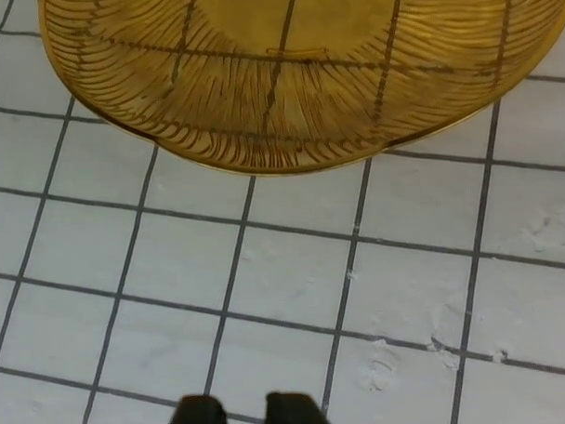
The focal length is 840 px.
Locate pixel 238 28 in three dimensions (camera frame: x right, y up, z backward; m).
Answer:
(-0.021, 0.086, -0.398)

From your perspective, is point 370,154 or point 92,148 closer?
point 370,154

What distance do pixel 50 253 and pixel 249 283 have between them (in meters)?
0.093

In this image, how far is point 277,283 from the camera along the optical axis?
0.353 m

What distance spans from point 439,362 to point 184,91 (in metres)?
0.166

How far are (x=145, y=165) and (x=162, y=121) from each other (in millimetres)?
23

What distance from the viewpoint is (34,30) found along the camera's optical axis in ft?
1.371

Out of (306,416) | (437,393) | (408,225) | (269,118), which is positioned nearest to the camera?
(306,416)

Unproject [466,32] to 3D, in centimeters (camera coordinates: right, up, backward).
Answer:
(8.0, 7.8, -37.8)

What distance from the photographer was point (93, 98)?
1.184 ft

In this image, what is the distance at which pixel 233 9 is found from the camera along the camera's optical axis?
402 millimetres

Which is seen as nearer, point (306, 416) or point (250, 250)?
point (306, 416)

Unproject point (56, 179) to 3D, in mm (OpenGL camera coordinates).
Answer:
(-105, 15, -386)

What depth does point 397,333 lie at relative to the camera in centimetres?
33.8

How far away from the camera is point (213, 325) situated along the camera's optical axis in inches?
13.77

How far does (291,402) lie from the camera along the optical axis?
111mm

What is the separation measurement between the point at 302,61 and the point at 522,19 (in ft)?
0.308

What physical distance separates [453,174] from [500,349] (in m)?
0.075

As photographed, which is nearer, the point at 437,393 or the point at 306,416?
the point at 306,416

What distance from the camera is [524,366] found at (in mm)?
326

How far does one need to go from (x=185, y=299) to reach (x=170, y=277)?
1.3cm

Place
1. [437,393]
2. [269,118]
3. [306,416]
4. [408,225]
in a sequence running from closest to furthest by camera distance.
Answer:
[306,416] < [437,393] < [408,225] < [269,118]

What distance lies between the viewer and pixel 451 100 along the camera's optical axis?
1.163ft
